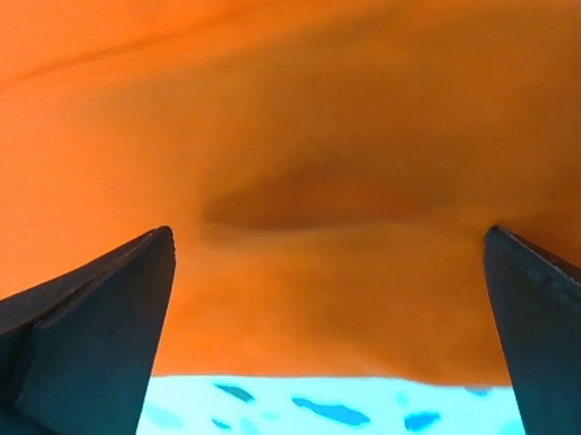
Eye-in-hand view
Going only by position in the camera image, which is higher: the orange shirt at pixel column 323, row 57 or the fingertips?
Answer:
The orange shirt at pixel column 323, row 57.
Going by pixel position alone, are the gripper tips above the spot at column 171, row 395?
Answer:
Yes.
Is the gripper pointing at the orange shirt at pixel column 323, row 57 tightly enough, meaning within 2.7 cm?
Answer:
No.
